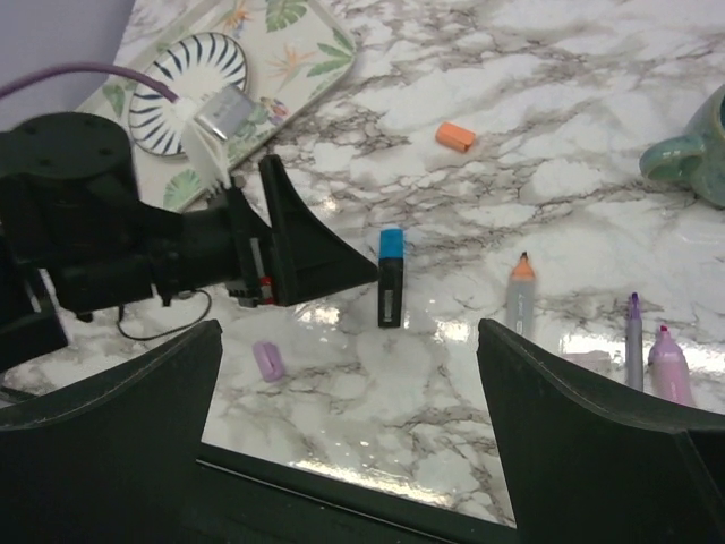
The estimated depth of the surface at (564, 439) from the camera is 0.083 m.
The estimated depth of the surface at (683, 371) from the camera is 0.360 m.
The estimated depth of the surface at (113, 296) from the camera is 0.272 m.
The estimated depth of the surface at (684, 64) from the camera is 0.442 m.
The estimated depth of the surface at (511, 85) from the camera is 0.497 m.
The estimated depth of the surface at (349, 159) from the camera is 0.541 m.
